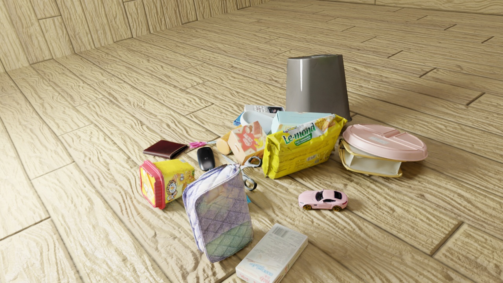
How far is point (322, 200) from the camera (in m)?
0.88
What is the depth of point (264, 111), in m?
1.30
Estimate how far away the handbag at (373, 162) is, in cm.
100.8
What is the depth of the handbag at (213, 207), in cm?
77.5
